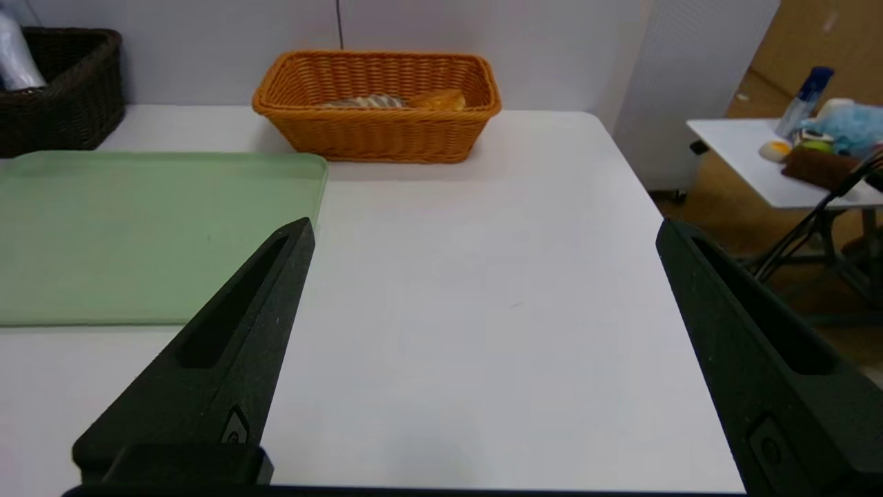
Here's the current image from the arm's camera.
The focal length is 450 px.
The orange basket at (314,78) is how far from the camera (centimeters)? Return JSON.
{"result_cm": 67.1}
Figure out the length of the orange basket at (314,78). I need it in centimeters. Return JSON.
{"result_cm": 29.1}
